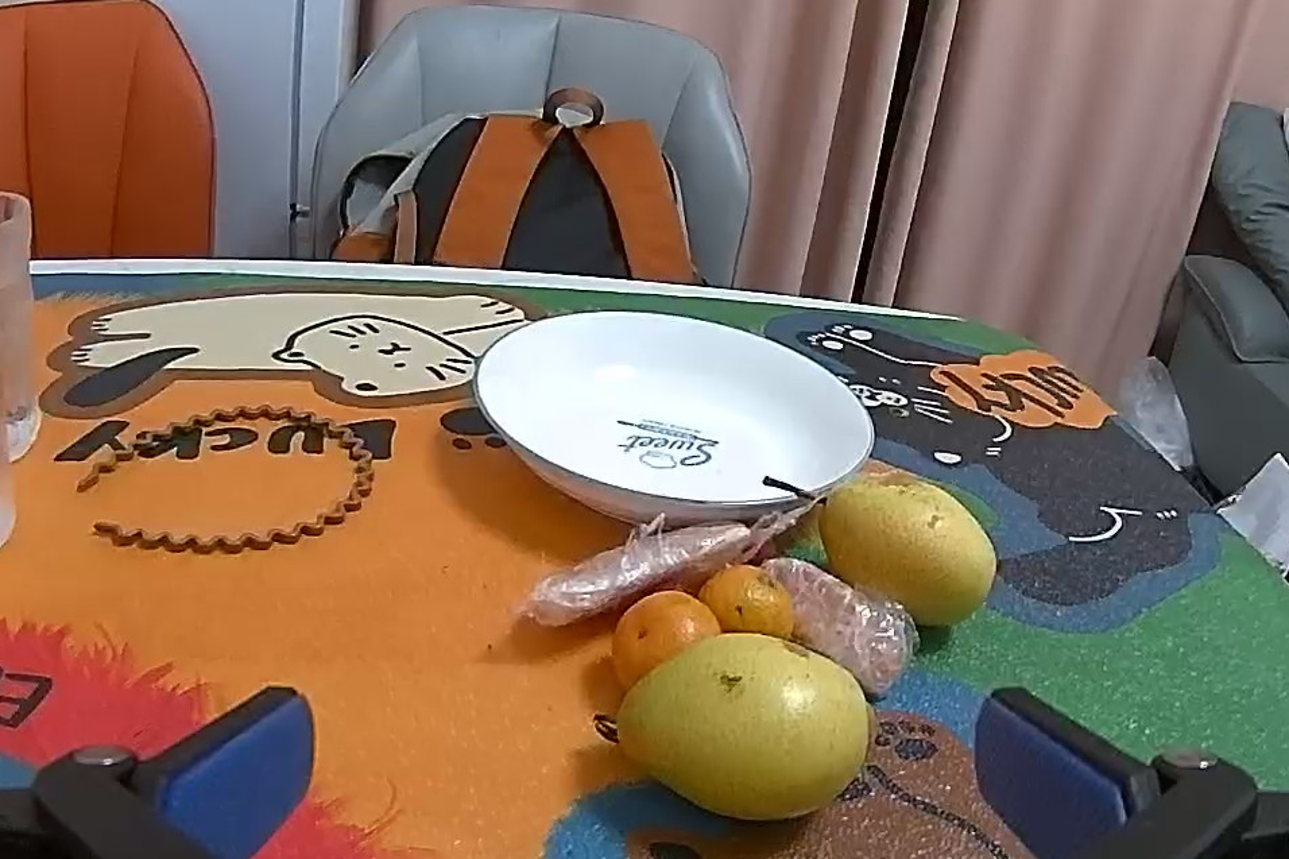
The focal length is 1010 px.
Query: Which has the larger depth value, the large yellow pear at pixel (902, 540) or the backpack? Answer in a sentence.
Result: Between the large yellow pear at pixel (902, 540) and the backpack, the more distant from the lens is the backpack.
Query: How long is the large yellow pear at pixel (902, 540) from one end to the other (cm)? Roughly is fine. Answer in a sentence.
Result: End to end, the large yellow pear at pixel (902, 540) spans about 8 cm.
Query: How far is the white plate at pixel (641, 413) located from the backpack at pixel (558, 193) (cm)? Roughly is fine. Answer in a sentence.
Result: Measured point to point, the white plate at pixel (641, 413) and the backpack at pixel (558, 193) are 49 cm apart.
